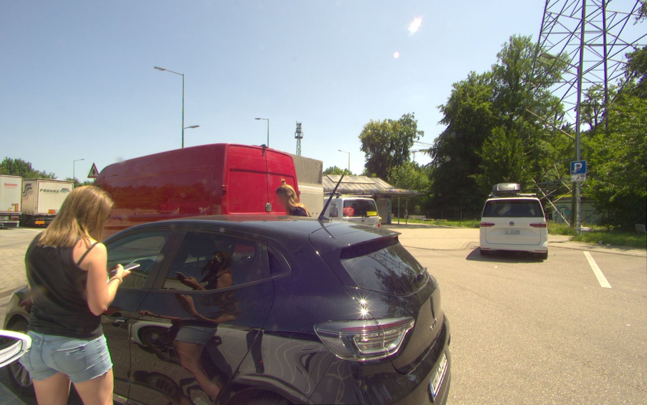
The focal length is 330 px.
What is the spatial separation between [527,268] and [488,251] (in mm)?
2019

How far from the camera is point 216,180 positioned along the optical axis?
4.98 meters

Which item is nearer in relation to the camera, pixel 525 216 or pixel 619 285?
pixel 619 285

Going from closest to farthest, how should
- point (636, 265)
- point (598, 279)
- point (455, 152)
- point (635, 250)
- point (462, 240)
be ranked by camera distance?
point (598, 279) < point (636, 265) < point (635, 250) < point (462, 240) < point (455, 152)

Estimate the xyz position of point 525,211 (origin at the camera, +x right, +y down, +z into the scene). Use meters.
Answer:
(6.00, 0.08, 9.82)

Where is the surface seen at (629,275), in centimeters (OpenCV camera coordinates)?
(708, 148, 765)

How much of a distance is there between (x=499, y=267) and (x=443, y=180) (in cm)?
4736

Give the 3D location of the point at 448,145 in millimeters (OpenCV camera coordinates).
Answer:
(18407, -9011, 48971)

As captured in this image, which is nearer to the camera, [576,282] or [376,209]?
[576,282]

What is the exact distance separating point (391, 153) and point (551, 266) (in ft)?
192

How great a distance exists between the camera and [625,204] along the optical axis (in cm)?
2501

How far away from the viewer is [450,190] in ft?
171

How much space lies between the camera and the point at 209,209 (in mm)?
4969

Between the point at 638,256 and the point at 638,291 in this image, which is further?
the point at 638,256

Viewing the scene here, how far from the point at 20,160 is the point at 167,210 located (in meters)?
85.6

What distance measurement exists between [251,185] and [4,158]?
286ft

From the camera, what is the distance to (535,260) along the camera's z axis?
33.3 ft

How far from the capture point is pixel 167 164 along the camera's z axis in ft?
19.1

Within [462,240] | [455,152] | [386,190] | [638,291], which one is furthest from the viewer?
[455,152]

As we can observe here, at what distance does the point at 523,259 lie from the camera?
406 inches

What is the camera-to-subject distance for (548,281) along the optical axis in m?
7.04

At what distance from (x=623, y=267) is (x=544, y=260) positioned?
1789 mm

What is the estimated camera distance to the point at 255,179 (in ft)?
17.6
